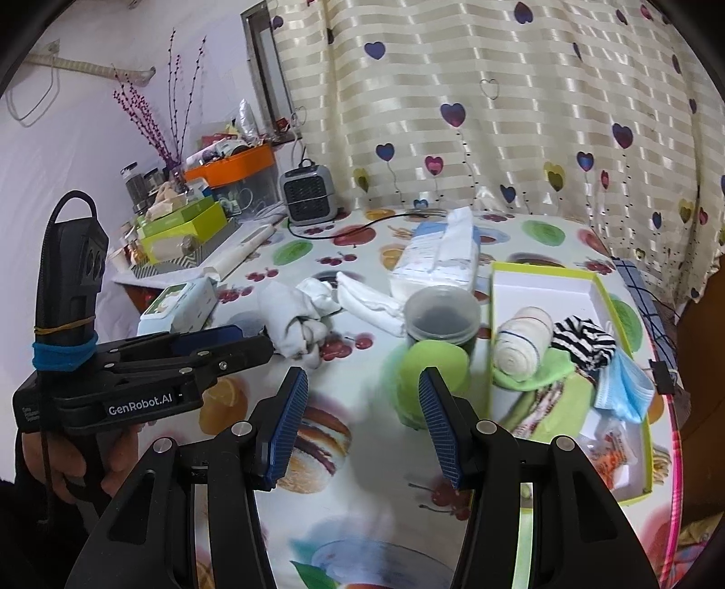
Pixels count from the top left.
**Question:** Is it more than 0.3m from the camera to the bandage roll located at 521,345? Write 1 for yes and 0 for no.
**Answer:** 0

**Question:** Could you work out the distance between the tissue pack located at 435,258 and the lime-rimmed box located at 546,293?
**Answer:** 0.167m

**Question:** Tell me the distance from the viewpoint to the crumpled white cloth located at 295,326.
**Answer:** 0.263m

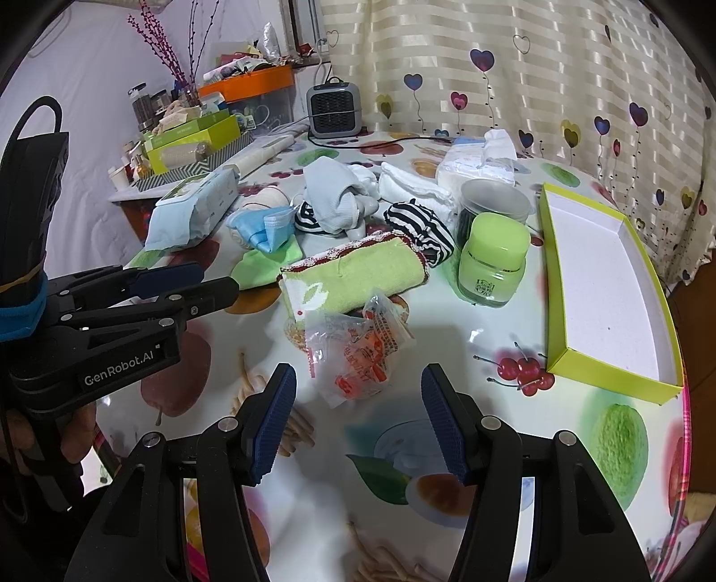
**Question:** Is it more than 0.1m from the camera to the green jar located at 492,262? Write 1 for yes and 0 for no.
**Answer:** 1

**Question:** Could you work out the distance between the dark lidded jar located at 492,204 and the pale blue garment located at 331,197?
**Answer:** 0.145m

**Question:** Tell me the distance from the viewpoint to the dark lidded jar located at 492,204.
**Answer:** 0.208m

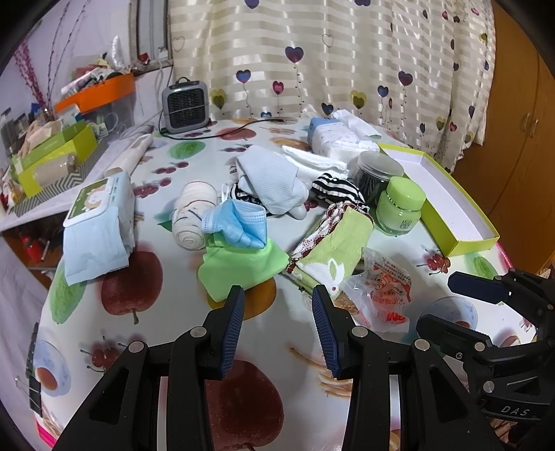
**Question:** Is it more than 0.1m from the camera to the tissue pack located at 336,137? Write 1 for yes and 0 for no.
**Answer:** 1

**Question:** Could you work out the distance between the rolled bandage located at 193,219 and the pale blue garment located at 271,180?
**Answer:** 0.089m

**Question:** Tell me the distance from the viewpoint to the rolled green towel located at 333,243.
**Answer:** 0.194m

